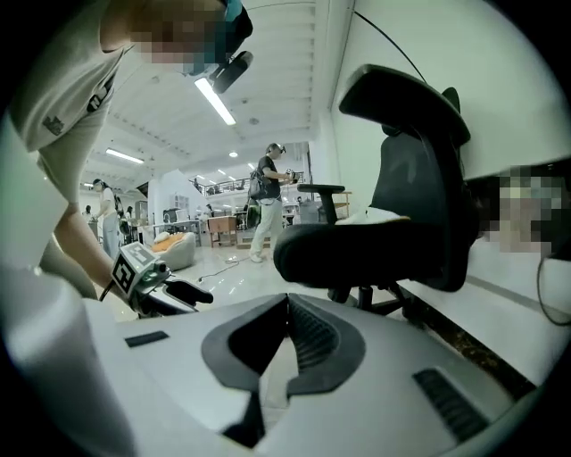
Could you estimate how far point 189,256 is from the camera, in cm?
160.0

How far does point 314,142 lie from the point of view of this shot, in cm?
328.1

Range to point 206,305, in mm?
745

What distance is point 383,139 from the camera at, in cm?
88.6

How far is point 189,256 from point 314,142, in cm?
383.7

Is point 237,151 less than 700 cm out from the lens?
yes

